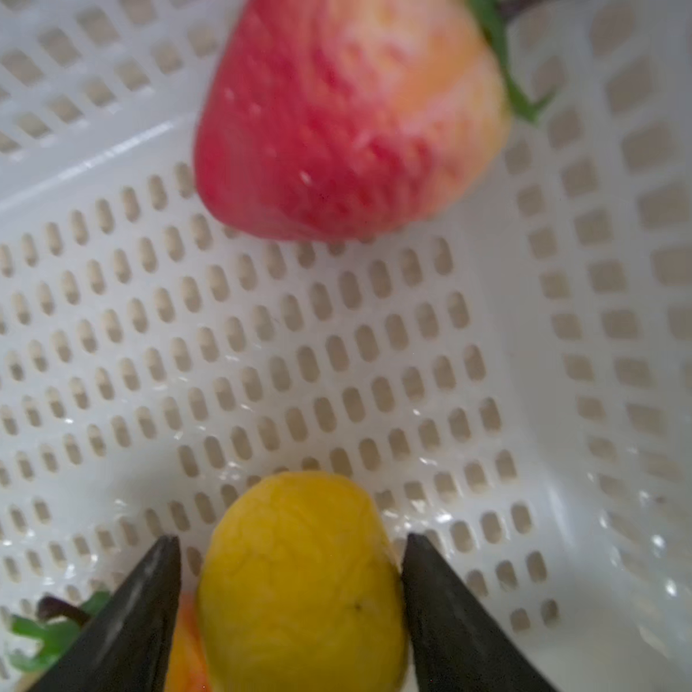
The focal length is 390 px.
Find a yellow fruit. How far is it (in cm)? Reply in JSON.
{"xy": [300, 589], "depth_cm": 7.6}
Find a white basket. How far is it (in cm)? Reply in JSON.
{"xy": [38, 364], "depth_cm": 13.5}
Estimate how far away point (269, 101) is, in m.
0.08
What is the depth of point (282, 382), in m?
0.12
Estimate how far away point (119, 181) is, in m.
0.13
